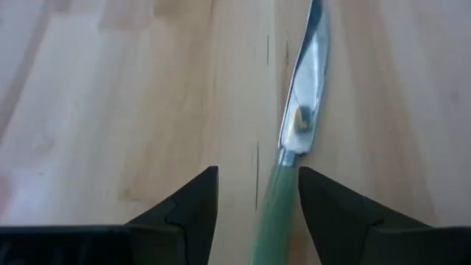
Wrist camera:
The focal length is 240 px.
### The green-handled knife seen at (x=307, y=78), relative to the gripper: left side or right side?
right

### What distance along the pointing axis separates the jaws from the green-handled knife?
2.0 in

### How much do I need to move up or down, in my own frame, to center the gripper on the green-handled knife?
up: 1.5 in

